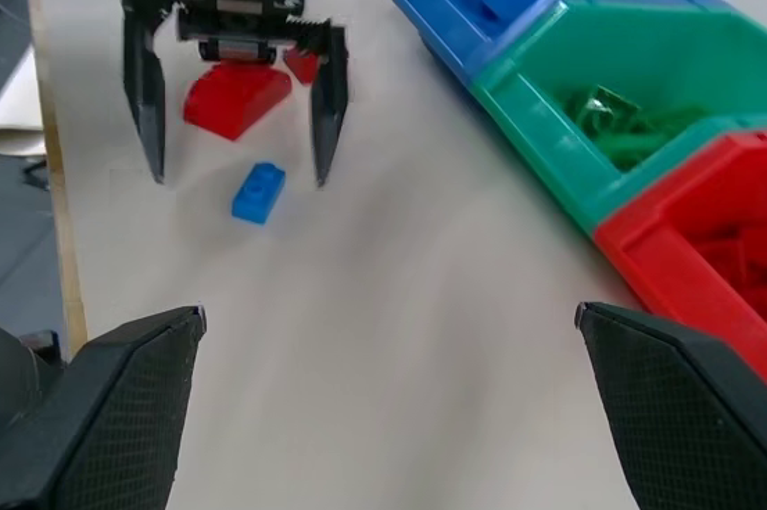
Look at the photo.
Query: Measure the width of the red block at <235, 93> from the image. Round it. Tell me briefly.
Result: Approximately 4cm.
